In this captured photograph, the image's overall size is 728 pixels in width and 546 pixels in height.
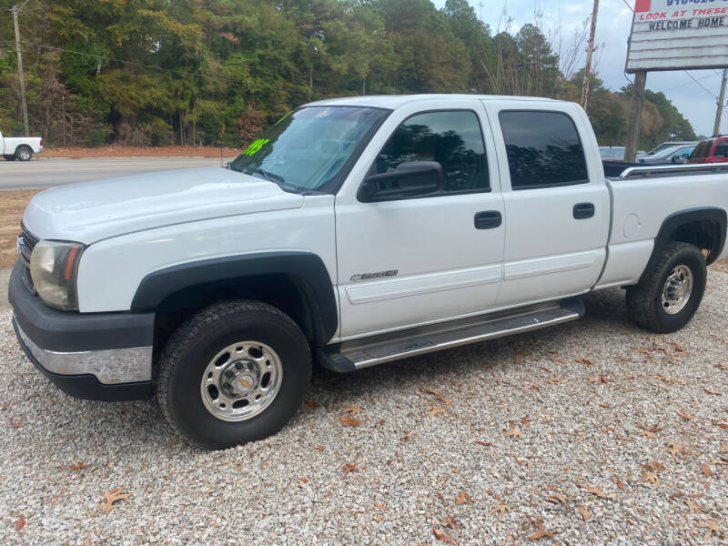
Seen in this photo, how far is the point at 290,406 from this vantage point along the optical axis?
355 centimetres

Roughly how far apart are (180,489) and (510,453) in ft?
6.08

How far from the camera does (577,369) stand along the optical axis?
15.4 ft

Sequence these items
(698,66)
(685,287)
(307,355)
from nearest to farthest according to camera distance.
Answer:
(307,355) < (685,287) < (698,66)

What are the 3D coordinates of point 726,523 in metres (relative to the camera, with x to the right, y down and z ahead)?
(1.79, 1.24, 2.92)

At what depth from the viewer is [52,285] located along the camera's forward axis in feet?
9.70

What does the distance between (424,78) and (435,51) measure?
2.51 metres

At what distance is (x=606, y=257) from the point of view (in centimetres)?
477

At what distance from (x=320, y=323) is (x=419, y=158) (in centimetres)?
126

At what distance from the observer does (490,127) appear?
13.6 ft

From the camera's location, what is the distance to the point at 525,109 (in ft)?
14.4

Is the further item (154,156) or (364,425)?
(154,156)

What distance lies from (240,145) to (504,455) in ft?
146

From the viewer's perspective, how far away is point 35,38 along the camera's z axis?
3731 centimetres

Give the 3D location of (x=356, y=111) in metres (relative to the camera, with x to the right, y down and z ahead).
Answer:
(-0.05, -1.09, 3.97)

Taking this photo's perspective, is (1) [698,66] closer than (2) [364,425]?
No

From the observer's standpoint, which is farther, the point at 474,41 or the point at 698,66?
the point at 474,41

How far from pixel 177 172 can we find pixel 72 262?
154cm

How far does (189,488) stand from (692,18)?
58.8 ft

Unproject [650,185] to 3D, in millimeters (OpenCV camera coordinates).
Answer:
(2377, -729, 4910)

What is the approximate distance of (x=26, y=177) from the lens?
58.9ft

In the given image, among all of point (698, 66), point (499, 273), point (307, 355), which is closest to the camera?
point (307, 355)

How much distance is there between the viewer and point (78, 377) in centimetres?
296
